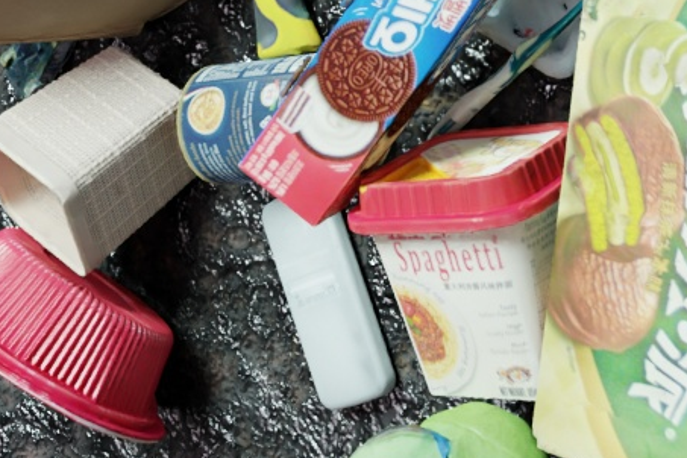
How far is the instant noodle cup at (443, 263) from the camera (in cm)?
74.4
